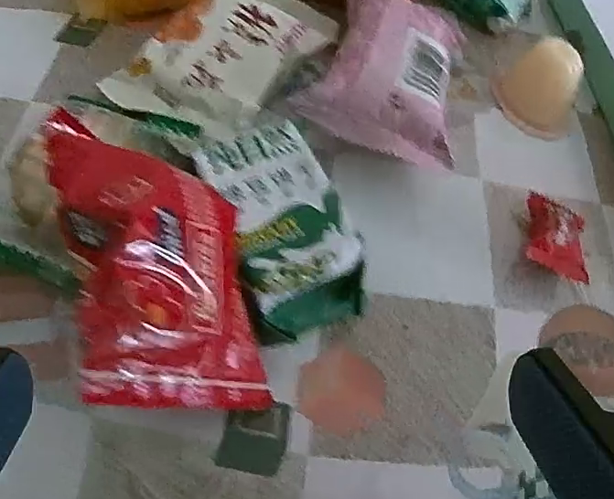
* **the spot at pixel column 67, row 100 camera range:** 0.220 meters
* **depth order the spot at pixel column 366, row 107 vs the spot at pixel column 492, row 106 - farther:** The spot at pixel column 492, row 106
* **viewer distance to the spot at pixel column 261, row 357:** 0.181 meters
